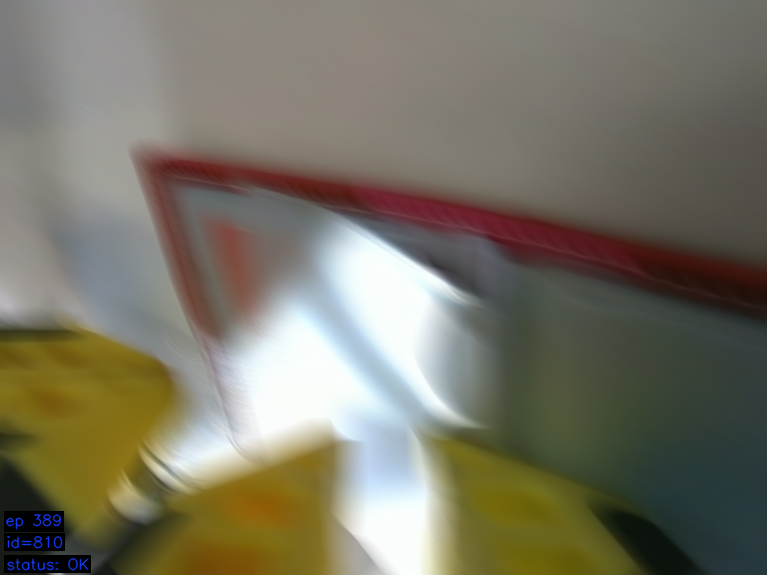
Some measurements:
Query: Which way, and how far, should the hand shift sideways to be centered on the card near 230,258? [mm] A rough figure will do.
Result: left by 36 millimetres
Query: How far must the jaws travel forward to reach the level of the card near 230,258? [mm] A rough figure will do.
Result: 29 millimetres
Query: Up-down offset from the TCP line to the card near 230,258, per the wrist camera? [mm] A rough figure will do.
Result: up by 30 millimetres
